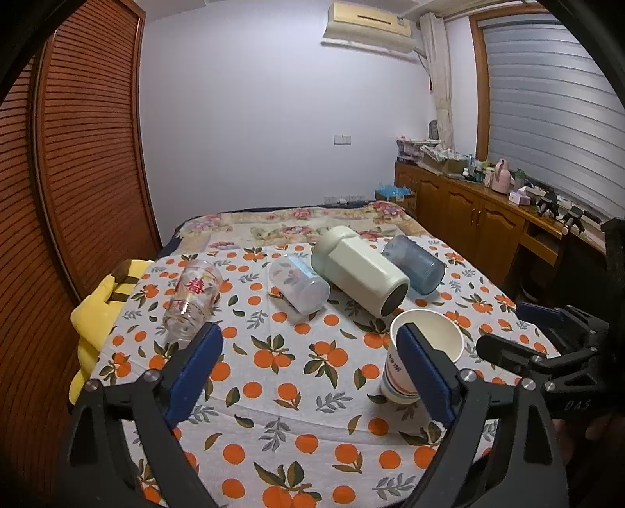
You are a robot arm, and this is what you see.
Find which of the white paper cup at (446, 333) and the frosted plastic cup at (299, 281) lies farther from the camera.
The frosted plastic cup.
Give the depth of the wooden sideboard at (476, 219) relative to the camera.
1341 millimeters.
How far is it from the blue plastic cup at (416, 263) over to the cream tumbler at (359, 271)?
111 millimeters.
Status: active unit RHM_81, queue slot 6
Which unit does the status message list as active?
The active unit is RHM_81.
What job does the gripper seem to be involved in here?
It seems to be handling or sorting the cups and tumblers on the patterned cloth.
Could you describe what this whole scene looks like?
It's a room with pale walls, slatted wooden doors on the left and a long wooden cabinet beneath a window on the right. In front is a surface covered by a white cloth with orange fruit and leaves, holding several cups and tumblers. Black gripper arms with blue pads reach in from the bottom of the view.
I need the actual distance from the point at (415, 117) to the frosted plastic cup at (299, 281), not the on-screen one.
2576 millimeters.
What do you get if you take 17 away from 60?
43
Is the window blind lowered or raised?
The blind is lowered over the window.
